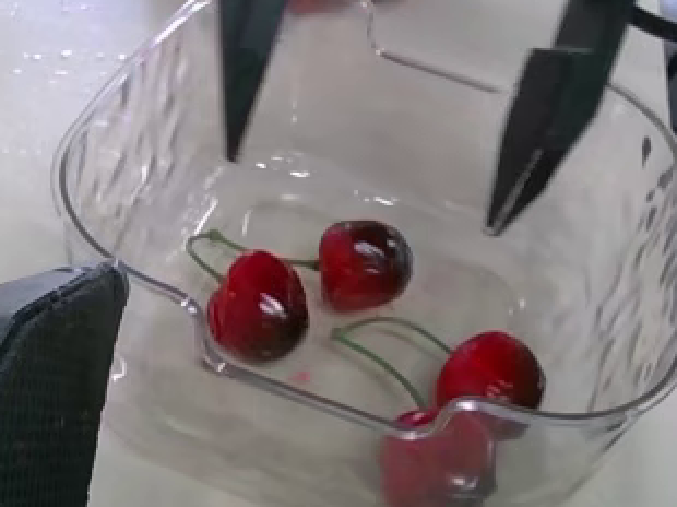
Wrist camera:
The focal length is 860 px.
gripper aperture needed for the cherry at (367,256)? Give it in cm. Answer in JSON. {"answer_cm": 2.9}
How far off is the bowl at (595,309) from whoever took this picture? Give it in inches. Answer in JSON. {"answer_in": 11.3}
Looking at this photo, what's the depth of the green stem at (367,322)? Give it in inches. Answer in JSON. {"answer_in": 10.8}
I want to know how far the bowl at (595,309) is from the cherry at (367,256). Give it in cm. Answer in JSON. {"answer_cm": 8.3}
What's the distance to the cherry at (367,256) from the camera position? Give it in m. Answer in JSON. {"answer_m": 0.262}
